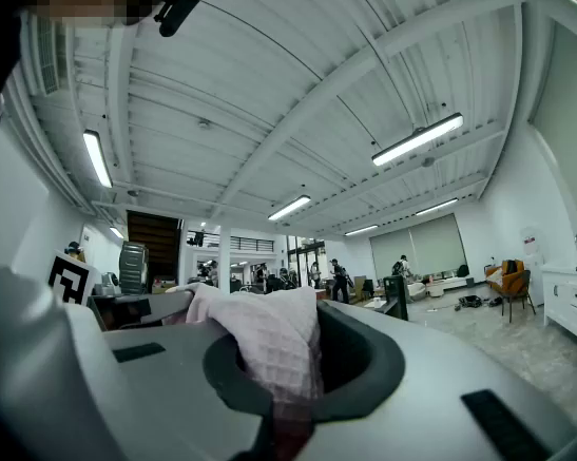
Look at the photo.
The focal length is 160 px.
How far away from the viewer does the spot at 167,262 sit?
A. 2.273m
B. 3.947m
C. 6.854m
B. 3.947m
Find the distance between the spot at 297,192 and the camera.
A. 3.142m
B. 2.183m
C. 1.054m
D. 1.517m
A. 3.142m
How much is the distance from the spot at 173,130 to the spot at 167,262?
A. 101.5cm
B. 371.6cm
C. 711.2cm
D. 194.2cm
B. 371.6cm
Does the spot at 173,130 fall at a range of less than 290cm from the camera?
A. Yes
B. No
A. Yes
